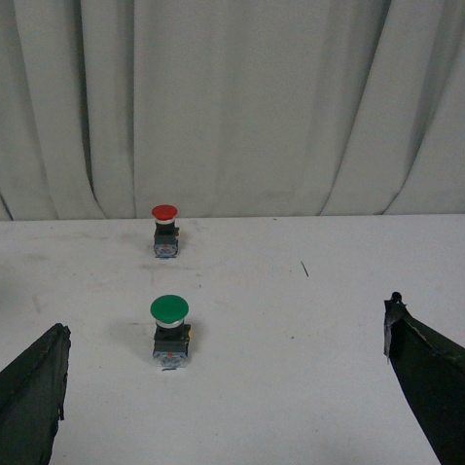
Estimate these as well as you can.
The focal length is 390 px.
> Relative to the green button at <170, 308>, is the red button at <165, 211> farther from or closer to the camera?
farther
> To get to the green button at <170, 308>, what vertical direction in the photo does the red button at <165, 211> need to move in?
down
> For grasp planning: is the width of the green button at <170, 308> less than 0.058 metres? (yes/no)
yes
